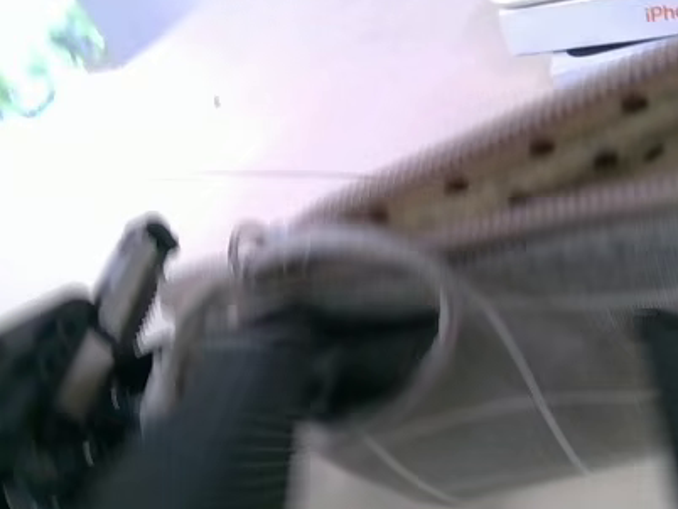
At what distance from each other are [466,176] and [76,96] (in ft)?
2.330

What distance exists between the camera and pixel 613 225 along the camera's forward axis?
99 millimetres

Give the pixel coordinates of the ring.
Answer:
(360, 305)

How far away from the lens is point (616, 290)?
0.345 ft

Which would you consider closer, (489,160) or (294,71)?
(489,160)

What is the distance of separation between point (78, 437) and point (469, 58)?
1.142ft

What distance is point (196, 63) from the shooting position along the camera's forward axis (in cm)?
64.6

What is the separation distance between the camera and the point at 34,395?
133mm

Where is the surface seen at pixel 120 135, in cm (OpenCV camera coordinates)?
(-18.0, -9.9, 57.9)

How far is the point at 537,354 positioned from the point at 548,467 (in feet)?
0.134

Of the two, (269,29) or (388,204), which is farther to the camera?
(269,29)

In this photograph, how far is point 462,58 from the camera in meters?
0.421

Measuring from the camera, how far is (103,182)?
51.6 centimetres

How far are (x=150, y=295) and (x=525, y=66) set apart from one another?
0.932 ft

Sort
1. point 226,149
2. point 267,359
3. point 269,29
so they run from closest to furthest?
point 267,359 < point 226,149 < point 269,29

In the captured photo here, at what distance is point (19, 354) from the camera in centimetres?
14.0

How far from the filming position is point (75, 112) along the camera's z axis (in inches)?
27.49

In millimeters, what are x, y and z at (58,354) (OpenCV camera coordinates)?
(-57, 21, 143)
